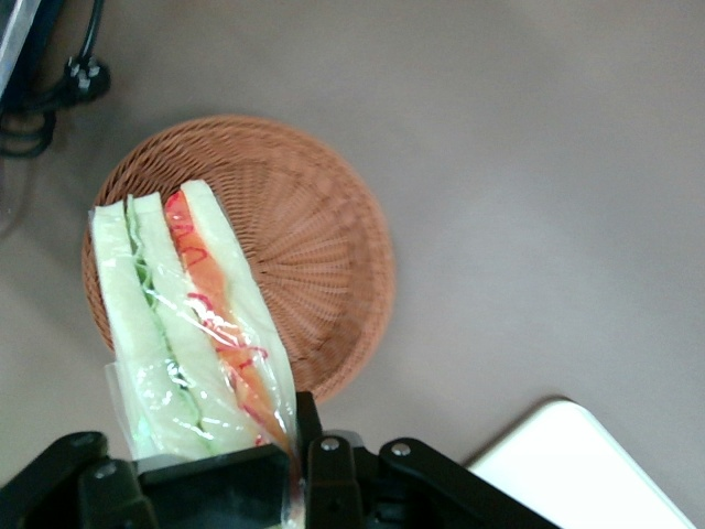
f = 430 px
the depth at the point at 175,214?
6.6 inches

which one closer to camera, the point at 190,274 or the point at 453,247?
the point at 190,274

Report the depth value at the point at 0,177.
17.3 inches

